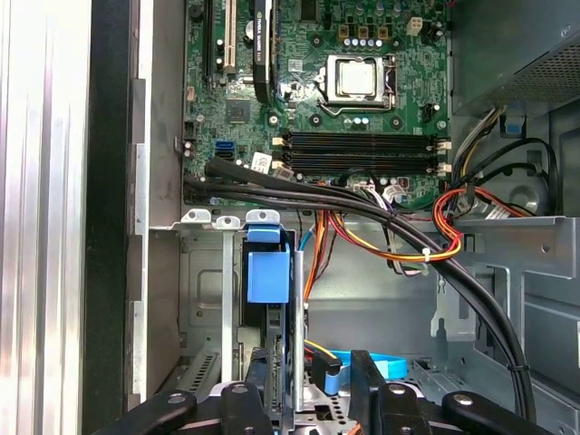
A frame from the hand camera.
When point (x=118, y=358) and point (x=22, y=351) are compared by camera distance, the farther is point (x=22, y=351).
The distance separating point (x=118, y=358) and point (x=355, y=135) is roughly 10.0 in.
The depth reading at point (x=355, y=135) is 12.7 in.
